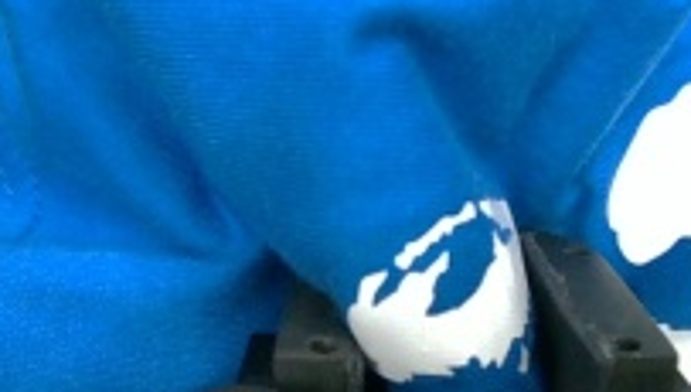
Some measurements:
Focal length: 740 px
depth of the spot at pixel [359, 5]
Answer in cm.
It's roughly 8.0 centimetres from the lens.
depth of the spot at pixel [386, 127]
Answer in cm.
It's roughly 8.0 centimetres from the lens.
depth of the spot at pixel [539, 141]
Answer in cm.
It's roughly 9.4 centimetres from the lens.
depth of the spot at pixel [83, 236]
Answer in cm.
It's roughly 9.9 centimetres from the lens.
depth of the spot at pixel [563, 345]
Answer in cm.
It's roughly 8.1 centimetres from the lens.
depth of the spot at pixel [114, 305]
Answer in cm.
It's roughly 9.4 centimetres from the lens.
